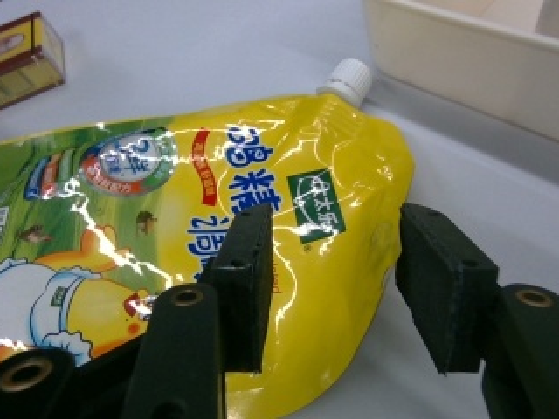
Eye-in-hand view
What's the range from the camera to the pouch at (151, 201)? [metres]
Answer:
0.169 metres
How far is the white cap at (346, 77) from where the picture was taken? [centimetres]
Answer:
17.3 centimetres
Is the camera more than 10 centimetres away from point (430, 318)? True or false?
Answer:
false
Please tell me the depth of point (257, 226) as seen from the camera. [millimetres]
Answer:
93 millimetres
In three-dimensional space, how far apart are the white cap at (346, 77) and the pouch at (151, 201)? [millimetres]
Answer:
104 millimetres
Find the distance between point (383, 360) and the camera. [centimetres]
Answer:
12.8 centimetres
